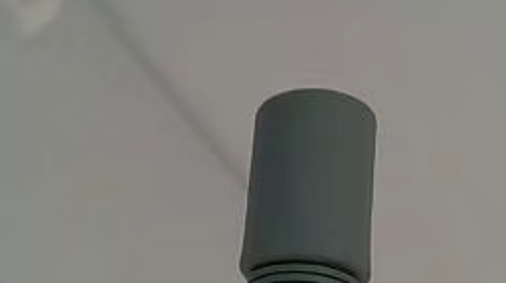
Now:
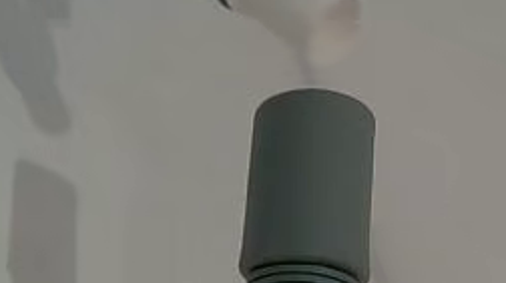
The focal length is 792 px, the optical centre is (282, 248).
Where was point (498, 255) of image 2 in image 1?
hidden
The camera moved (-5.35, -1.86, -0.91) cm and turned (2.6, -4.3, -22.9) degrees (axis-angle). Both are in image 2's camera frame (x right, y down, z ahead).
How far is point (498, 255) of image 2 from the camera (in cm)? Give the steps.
In image 1: hidden, so can't triangulate
Estimated depth ≈ 55.1 cm
